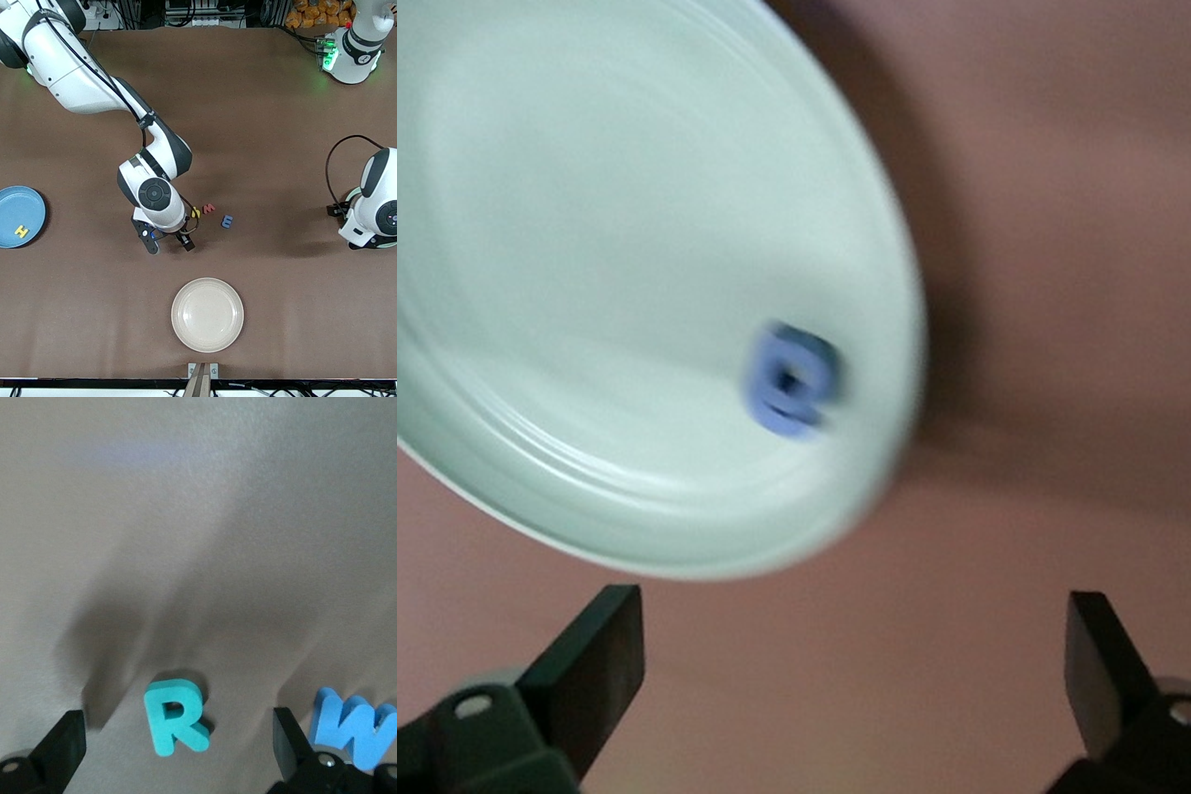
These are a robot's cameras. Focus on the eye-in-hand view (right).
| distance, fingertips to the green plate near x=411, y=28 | 0.191 m. |
